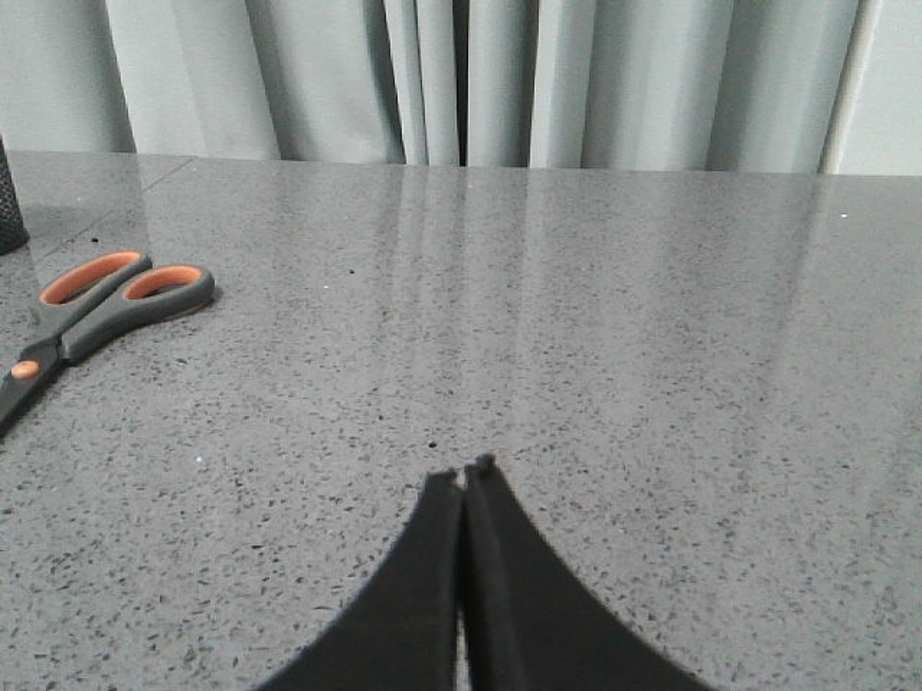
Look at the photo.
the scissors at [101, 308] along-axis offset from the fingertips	0.225 m.
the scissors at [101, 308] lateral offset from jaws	Left 0.171 m.
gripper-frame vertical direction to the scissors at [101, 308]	Down.
